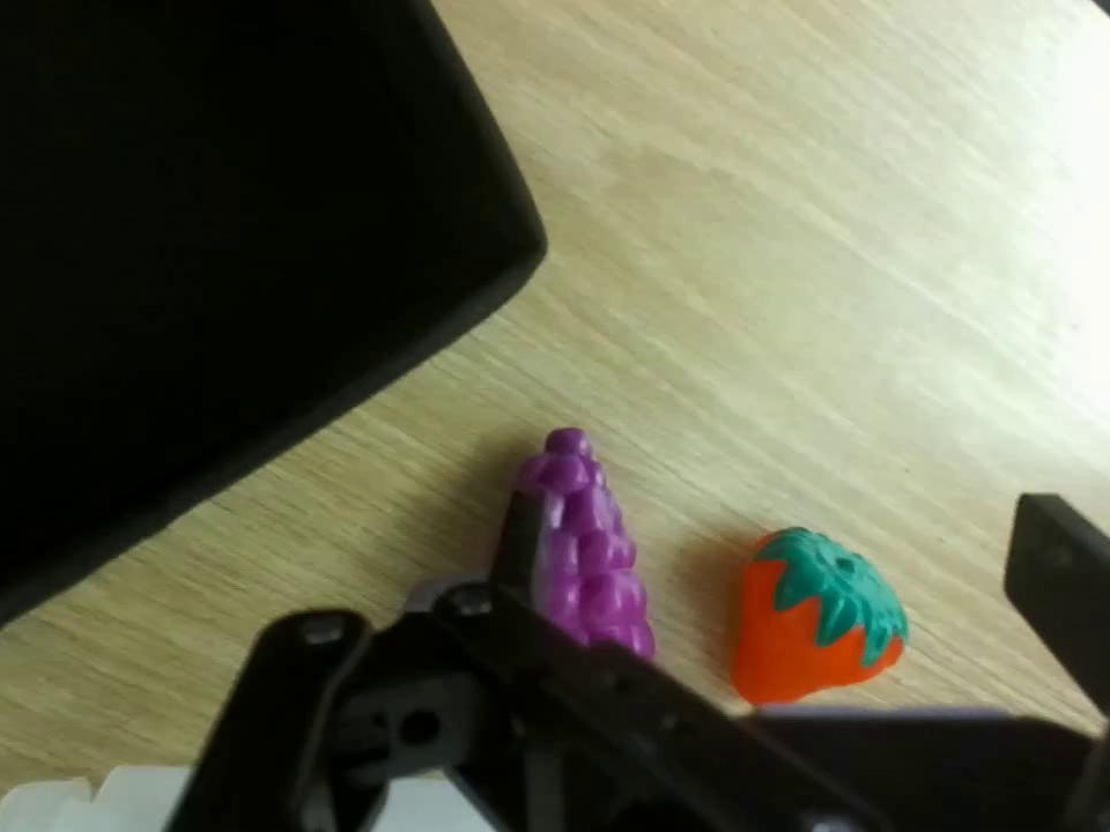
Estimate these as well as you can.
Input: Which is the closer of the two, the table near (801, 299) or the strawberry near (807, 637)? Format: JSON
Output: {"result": "strawberry"}
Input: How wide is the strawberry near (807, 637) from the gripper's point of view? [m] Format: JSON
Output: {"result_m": 0.042}
